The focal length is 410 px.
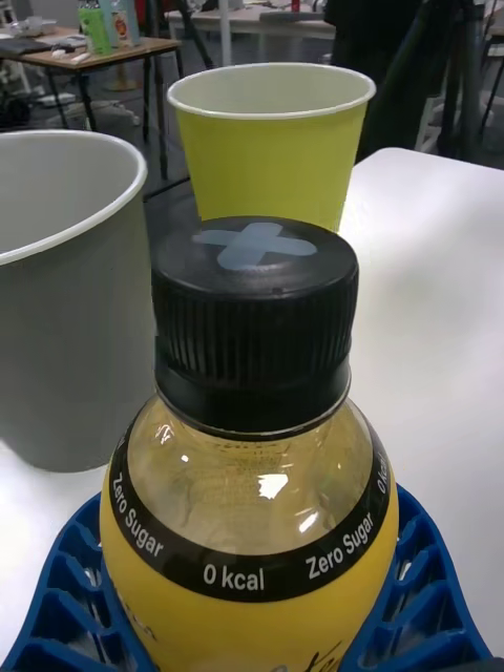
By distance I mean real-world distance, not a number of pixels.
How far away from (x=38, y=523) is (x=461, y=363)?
429mm

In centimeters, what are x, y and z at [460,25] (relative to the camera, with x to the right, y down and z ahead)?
(55.8, -83.1, 108.7)

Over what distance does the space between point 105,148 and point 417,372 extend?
360mm

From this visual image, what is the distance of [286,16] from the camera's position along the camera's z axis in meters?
2.356

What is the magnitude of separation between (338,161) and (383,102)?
3.529 ft

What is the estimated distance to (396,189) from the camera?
0.744 meters

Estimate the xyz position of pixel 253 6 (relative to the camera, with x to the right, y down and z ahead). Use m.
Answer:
(0.022, -2.234, 2.752)

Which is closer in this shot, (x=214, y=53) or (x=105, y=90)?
(x=214, y=53)

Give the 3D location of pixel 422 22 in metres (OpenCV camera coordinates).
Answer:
(0.464, -0.850, 1.100)

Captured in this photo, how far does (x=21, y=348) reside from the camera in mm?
243

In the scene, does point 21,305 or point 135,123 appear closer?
point 21,305

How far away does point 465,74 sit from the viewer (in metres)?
1.157

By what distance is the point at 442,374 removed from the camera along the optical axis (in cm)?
42.9

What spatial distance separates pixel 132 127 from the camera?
9.912 feet

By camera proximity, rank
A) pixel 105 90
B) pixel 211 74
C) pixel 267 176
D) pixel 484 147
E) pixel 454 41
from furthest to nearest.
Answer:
pixel 105 90 → pixel 484 147 → pixel 454 41 → pixel 211 74 → pixel 267 176

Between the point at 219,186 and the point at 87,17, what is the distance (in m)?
1.956

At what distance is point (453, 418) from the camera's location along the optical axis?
389mm

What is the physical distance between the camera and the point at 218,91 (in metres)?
0.481

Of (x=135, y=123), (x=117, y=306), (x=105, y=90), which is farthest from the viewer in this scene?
(x=105, y=90)

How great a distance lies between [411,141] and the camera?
1.363 metres

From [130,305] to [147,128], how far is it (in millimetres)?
2942

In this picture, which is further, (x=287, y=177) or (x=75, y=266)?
(x=287, y=177)

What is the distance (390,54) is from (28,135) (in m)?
1.406
